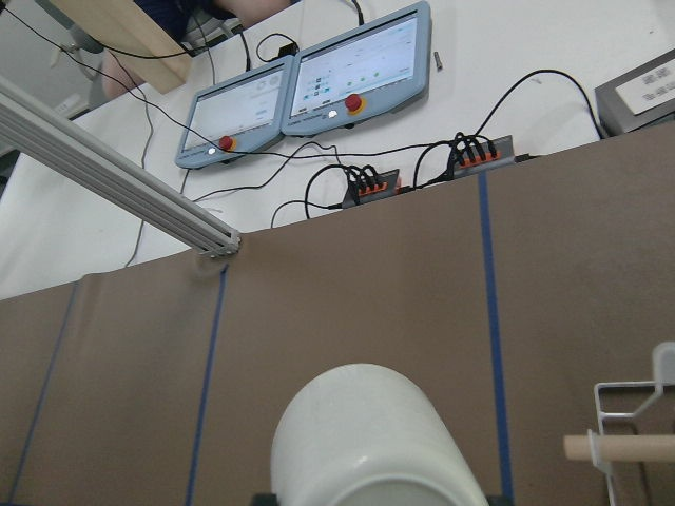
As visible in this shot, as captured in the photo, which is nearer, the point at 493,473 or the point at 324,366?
the point at 493,473

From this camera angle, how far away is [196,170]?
3.448ft

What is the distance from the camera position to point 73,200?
1248mm

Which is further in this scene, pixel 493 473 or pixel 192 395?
pixel 192 395

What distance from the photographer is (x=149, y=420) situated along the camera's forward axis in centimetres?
67.9

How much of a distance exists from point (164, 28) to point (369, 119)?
65.8 centimetres

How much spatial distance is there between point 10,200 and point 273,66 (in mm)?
956

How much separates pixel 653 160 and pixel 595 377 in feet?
0.765

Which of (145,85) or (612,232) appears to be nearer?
(612,232)

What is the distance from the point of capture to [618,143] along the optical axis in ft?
1.713

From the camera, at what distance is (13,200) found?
4.640 feet

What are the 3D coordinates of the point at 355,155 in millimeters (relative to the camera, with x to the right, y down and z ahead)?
(29, -165, 835)

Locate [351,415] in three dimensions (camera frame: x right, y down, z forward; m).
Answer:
(0.004, 0.053, 0.158)

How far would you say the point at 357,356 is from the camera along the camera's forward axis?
56.6 cm

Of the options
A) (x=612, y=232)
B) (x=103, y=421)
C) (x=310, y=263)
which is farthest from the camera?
(x=103, y=421)

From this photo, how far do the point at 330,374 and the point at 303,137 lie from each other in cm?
78.4

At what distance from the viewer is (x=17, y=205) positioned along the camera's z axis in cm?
139.0

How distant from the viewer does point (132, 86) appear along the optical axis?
1.337m

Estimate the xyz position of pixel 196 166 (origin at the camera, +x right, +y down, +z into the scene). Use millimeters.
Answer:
(-296, -178, 1016)

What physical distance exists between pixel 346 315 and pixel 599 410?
0.284m

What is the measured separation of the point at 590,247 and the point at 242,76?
811 millimetres

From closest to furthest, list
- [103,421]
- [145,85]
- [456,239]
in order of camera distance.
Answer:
[456,239]
[103,421]
[145,85]

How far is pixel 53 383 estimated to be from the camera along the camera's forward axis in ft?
2.664
